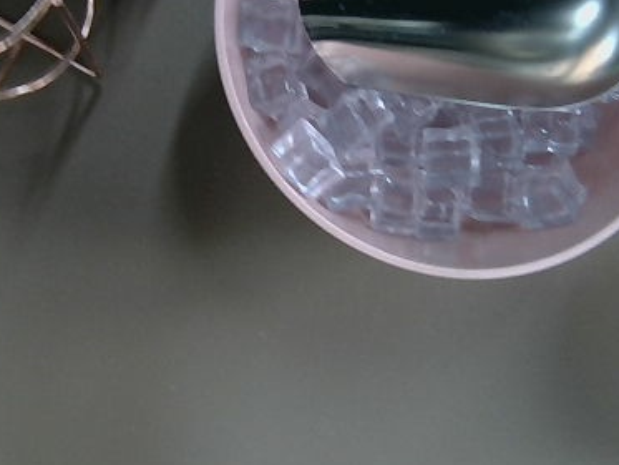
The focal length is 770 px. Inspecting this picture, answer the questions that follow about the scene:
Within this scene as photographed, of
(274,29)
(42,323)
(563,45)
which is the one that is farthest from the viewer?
(42,323)

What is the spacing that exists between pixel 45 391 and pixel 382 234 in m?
0.179

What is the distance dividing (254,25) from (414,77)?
0.071m

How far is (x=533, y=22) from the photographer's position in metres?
0.295

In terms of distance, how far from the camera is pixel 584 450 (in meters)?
0.400

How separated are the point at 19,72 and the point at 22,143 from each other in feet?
0.118

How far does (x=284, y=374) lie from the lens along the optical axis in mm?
384

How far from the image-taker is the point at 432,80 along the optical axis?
1.033 feet

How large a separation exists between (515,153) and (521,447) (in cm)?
15.4

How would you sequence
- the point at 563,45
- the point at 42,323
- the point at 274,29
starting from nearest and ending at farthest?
the point at 563,45 → the point at 274,29 → the point at 42,323

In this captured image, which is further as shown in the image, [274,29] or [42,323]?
[42,323]

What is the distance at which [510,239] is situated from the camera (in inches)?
13.05

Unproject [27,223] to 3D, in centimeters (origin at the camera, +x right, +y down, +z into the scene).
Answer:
(-13.8, -0.5, 37.3)

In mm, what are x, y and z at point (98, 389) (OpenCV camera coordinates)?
(-101, 75, 374)

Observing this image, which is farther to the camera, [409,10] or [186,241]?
[186,241]

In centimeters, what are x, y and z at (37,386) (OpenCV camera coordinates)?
(-13.0, 7.3, 37.1)

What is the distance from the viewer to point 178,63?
0.382 metres

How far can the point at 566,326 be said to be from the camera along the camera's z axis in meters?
0.401

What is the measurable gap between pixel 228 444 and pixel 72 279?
11.0 centimetres

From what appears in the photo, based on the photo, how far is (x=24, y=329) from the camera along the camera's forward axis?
37.1 cm

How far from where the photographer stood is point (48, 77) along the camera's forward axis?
12.39 inches

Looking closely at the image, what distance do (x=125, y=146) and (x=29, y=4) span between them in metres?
0.087

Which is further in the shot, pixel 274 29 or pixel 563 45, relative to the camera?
pixel 274 29
